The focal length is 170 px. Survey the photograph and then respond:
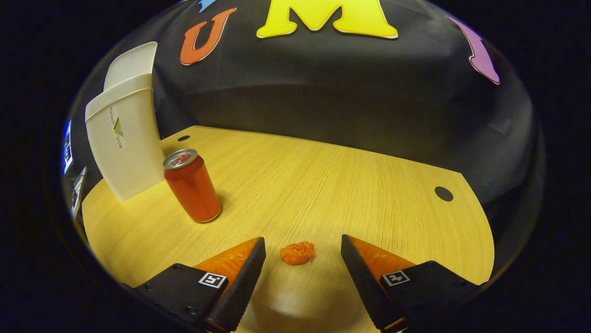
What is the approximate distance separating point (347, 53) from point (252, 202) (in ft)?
1.298

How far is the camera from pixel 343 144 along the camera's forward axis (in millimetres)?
435

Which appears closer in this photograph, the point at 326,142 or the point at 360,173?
the point at 360,173

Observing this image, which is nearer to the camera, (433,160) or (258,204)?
(258,204)

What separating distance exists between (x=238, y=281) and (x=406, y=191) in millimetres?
331

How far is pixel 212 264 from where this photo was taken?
0.088 metres

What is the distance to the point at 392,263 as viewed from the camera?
0.263 feet

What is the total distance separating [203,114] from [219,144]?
227 mm

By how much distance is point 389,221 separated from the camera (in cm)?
21.2

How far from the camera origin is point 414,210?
8.76 inches

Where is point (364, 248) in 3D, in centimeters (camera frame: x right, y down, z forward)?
(5.8, 8.0, 11.2)

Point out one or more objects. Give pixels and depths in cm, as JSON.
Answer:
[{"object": "pale wooden desktop", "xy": [333, 185], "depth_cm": 29.6}, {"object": "small orange crumpled paper ball", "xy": [297, 252], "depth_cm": 15.4}]

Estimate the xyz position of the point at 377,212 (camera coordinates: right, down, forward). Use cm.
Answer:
(13.5, 8.6, 23.0)

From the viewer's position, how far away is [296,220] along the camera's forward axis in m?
0.228

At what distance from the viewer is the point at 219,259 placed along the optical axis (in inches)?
3.82

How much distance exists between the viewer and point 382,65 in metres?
0.244

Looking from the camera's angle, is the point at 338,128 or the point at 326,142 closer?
the point at 338,128

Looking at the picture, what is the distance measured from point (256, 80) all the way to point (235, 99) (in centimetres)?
10.5
